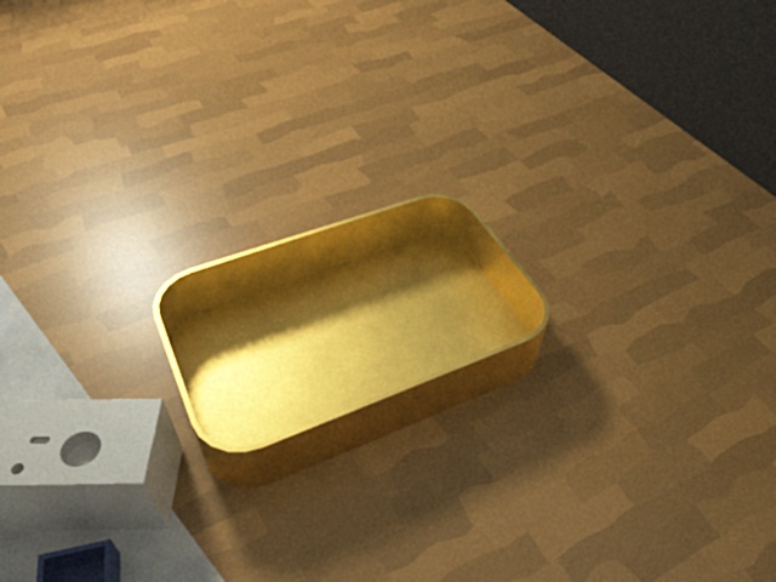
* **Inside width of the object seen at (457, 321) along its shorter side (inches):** 6.3 inches
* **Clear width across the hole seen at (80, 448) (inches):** 0.9 inches
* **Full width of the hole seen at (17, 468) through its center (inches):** 0.3 inches
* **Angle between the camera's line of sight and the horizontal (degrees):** 49°
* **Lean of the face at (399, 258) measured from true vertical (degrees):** 90°
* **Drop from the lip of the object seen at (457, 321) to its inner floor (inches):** 1.8 inches
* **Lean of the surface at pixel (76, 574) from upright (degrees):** 90°
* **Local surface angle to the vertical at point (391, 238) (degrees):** 0°
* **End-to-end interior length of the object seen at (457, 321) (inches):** 10.1 inches
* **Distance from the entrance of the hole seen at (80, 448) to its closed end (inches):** 0.4 inches
